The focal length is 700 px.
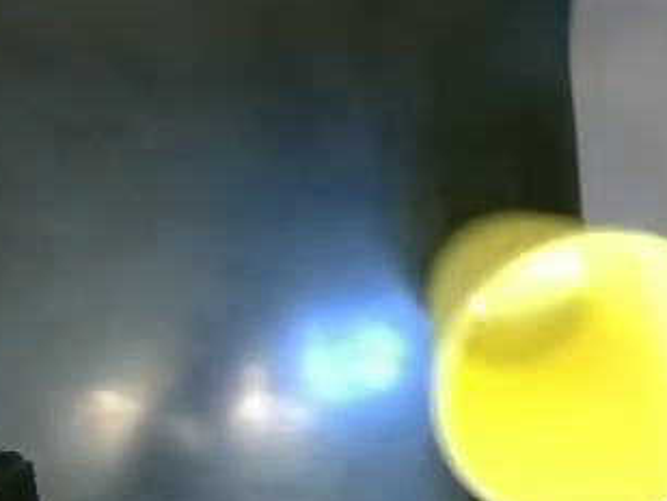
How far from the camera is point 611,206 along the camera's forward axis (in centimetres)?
25.2

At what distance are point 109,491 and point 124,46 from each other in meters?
0.154

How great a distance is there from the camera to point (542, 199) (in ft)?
0.814

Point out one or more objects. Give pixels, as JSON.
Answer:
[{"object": "yellow cup", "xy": [590, 370]}]

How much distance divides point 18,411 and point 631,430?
20.1 centimetres

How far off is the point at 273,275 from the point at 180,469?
80 mm

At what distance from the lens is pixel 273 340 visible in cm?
24.5

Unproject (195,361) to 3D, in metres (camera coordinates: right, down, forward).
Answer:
(-0.048, 0.039, 0.244)

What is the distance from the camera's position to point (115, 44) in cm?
22.6

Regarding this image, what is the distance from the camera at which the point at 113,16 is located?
224mm

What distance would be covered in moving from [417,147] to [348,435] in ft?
0.348

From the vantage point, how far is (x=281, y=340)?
0.246 metres

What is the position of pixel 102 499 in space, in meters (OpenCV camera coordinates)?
(-0.084, 0.091, 0.248)

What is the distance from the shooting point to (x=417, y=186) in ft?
0.793

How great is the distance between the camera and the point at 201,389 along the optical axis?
0.806ft
